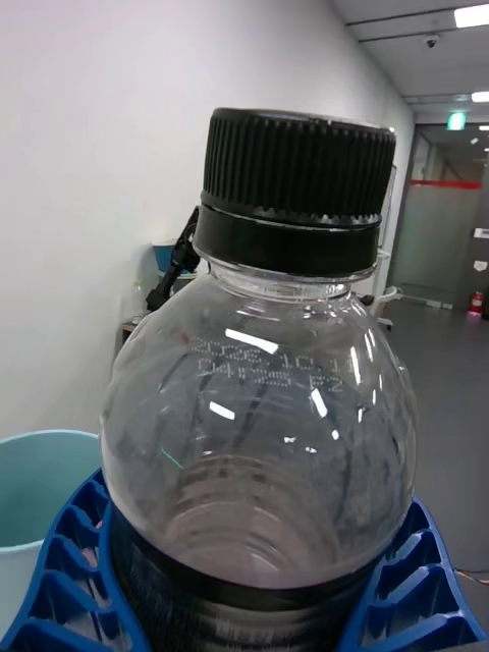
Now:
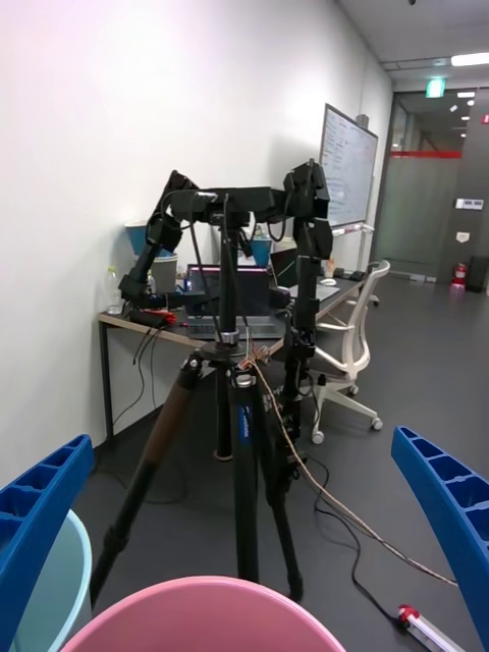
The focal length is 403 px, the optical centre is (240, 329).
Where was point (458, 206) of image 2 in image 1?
[477, 235]
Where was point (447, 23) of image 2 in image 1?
[467, 63]
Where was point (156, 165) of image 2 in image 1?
[182, 191]
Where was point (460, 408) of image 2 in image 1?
[464, 432]
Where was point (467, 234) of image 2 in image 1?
[484, 263]
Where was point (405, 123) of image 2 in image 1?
[428, 153]
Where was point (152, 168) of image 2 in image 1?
[178, 194]
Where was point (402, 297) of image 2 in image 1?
[417, 323]
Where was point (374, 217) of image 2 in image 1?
[392, 243]
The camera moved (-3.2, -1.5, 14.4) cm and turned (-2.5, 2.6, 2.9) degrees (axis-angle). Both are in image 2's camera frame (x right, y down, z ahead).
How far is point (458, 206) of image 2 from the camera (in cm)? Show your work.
Same point in image 1: (477, 235)
Lens distortion: small
Without the rotation = (477, 235) rotated by (2.5, -2.6, -2.9) degrees = (450, 208)
Shift in x = 450 - 458 = -8 px, too small to triangulate
Estimated depth ≈ 552.2 cm
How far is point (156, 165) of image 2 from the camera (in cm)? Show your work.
Same point in image 1: (182, 191)
Lens distortion: small
Without the rotation = (182, 191) rotated by (2.5, -2.6, -2.9) degrees = (155, 174)
Shift in y = 174 - 165 = 9 px, too small to triangulate
Estimated depth ≈ 186.1 cm
